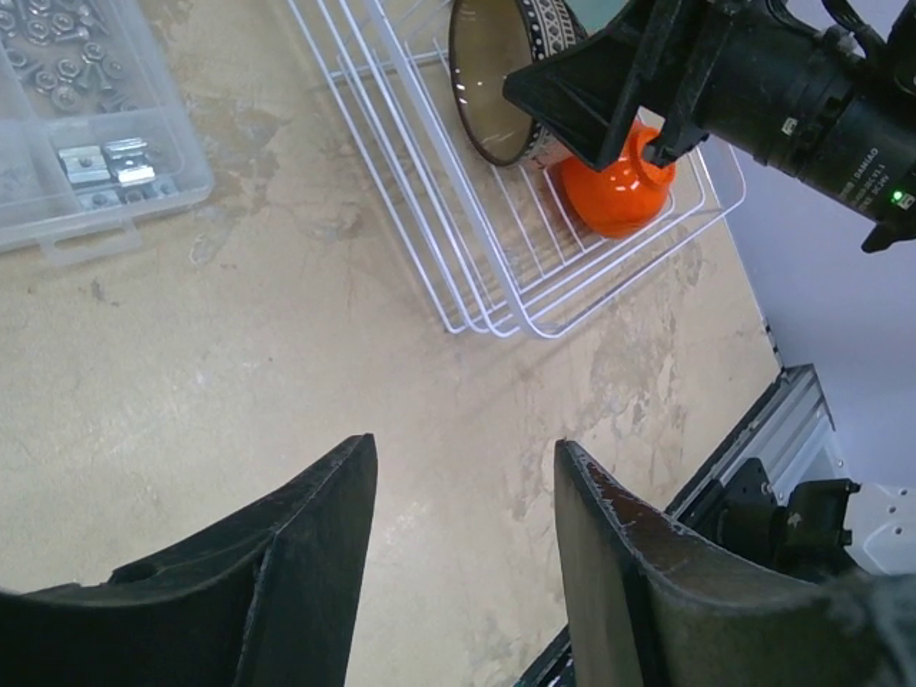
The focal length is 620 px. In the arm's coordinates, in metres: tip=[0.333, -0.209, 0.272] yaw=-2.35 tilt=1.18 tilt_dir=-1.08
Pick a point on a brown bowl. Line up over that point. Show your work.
Brown bowl: at (505, 32)
Where the gripper would land: (208, 475)
Gap right in the image: about 0.112 m
Gap up in the image: about 0.267 m
Image right, in the arm's axes = (cos(yaw), sin(yaw)) = (cos(-2.35), sin(-2.35)) = (-0.703, -0.711)
Image up, in the arm's axes = (-sin(yaw), cos(yaw)) = (0.711, -0.703)
Move = gap right * image right + gap up * image up = 0.112 * (-0.703, -0.711) + 0.267 * (0.711, -0.703) = (0.111, -0.267) m
Target = tip + move = (0.333, -0.209) + (0.111, -0.267) = (0.444, -0.476) m
Length of the move = sqrt(0.111^2 + (-0.267)^2) = 0.289 m
Lined up before the move (within 0.02 m)? 0.289 >= 0.02, so no
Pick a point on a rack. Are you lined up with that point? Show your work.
Rack: at (523, 244)
Where the gripper would land: (208, 475)
Gap right in the image: about 0.228 m
Gap up in the image: about 0.200 m
Image right, in the arm's axes = (cos(yaw), sin(yaw)) = (cos(-2.35), sin(-2.35)) = (-0.703, -0.711)
Image up, in the arm's axes = (-sin(yaw), cos(yaw)) = (0.711, -0.703)
Move = gap right * image right + gap up * image up = 0.228 * (-0.703, -0.711) + 0.200 * (0.711, -0.703) = (-0.018, -0.303) m
Target = tip + move = (0.333, -0.209) + (-0.018, -0.303) = (0.315, -0.512) m
Length of the move = sqrt((-0.018)^2 + (-0.303)^2) = 0.304 m
Lined up (within 0.02 m)? 0.304 >= 0.02, so no
